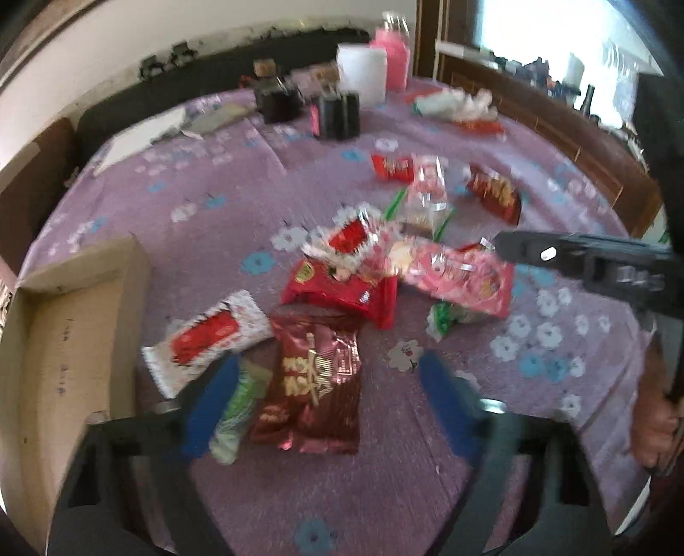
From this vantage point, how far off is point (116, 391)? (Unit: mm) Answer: 98 millimeters
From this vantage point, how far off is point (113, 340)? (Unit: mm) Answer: 108 millimeters
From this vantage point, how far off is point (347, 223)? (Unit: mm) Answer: 184 millimeters
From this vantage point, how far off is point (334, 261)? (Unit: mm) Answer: 162 millimeters
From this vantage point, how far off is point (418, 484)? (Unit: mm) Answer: 95 millimeters
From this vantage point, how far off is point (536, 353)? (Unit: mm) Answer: 130 millimeters
